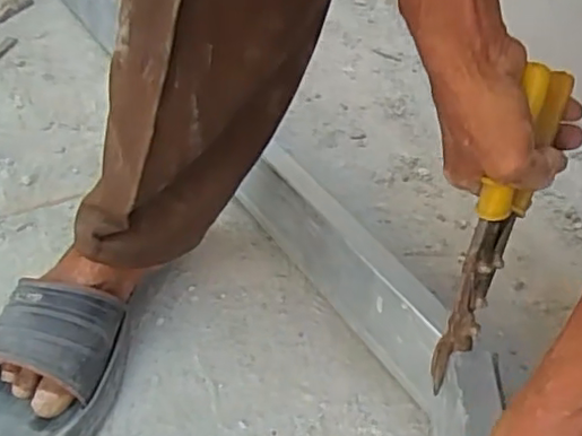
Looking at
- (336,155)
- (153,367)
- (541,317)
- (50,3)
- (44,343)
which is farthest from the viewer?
(50,3)

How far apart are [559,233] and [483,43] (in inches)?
17.76

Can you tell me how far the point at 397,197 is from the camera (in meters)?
0.835

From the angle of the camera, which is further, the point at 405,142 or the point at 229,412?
the point at 405,142

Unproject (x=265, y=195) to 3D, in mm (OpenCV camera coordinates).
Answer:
(-27, -23, 713)

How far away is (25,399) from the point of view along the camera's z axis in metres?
0.536

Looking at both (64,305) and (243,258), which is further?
(243,258)

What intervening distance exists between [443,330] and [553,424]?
0.175 m

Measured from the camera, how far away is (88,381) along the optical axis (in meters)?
0.537

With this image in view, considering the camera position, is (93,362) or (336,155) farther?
(336,155)

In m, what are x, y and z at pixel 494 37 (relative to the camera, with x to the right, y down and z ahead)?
(0.119, -0.106, 0.390)

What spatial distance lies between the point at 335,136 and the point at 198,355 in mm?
430

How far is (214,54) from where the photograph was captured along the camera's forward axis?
0.496m

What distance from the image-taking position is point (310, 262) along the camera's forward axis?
0.654m

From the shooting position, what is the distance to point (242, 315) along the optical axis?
2.135ft

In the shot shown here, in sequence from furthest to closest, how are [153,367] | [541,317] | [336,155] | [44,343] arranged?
[336,155], [541,317], [153,367], [44,343]

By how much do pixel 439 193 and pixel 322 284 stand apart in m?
0.268

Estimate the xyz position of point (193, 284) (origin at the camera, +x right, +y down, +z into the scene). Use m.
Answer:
(-0.097, 0.066, 0.682)

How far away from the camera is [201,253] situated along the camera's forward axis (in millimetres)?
721

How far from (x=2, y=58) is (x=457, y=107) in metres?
0.905

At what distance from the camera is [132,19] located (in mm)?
489

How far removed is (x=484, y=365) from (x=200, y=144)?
27.2 cm

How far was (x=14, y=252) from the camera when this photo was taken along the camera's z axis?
709mm
